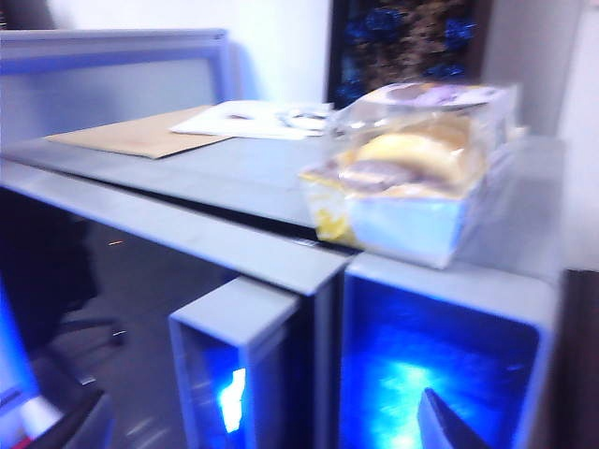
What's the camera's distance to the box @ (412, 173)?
About 171 mm.
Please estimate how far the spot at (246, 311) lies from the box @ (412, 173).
About 86 mm.
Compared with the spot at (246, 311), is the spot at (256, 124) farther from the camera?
Yes.
